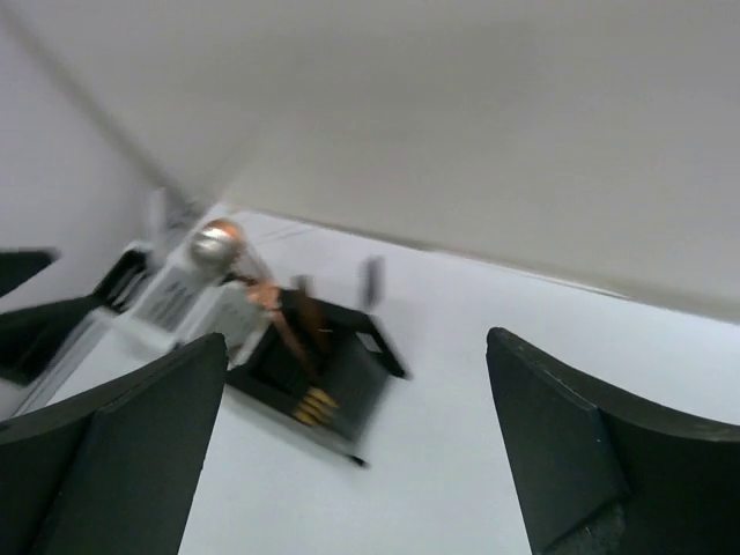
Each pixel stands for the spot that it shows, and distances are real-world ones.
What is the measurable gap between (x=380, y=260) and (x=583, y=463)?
20.06 inches

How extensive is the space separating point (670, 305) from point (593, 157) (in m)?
0.185

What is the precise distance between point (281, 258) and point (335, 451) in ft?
0.962

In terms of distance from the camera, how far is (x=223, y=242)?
1.450 ft

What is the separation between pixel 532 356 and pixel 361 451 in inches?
14.79

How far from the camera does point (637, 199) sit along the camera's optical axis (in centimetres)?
36.7

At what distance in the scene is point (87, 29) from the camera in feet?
1.825

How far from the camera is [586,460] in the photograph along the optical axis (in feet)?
0.262

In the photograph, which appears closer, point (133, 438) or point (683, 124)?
point (133, 438)

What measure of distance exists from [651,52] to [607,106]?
0.151ft

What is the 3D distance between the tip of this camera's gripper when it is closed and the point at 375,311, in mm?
396

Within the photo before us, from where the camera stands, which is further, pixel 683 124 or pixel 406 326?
pixel 406 326

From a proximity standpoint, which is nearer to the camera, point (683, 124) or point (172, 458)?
point (172, 458)

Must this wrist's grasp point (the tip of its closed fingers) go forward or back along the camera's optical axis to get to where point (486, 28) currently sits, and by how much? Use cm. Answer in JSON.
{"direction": "forward", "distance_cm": 15.9}

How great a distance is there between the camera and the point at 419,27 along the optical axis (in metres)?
0.332

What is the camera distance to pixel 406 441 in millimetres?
445

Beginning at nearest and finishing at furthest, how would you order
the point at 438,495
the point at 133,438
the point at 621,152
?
1. the point at 133,438
2. the point at 621,152
3. the point at 438,495

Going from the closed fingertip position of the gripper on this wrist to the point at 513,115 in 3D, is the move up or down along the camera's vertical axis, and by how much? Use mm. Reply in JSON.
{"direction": "up", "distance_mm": 149}

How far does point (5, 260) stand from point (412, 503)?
0.423m

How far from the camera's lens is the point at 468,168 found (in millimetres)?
436

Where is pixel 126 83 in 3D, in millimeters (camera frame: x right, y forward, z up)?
(-340, 625, 272)

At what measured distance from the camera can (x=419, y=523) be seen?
1.312ft

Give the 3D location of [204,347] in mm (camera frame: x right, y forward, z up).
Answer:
(-48, 129, -19)

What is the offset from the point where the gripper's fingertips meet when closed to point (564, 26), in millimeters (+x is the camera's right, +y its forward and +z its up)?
(125, 133, 178)

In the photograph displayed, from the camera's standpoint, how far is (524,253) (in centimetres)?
50.5

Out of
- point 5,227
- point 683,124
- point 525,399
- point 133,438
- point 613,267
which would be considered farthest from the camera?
point 5,227

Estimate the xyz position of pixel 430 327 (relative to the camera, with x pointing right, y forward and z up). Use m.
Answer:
(0.065, 0.507, -0.052)
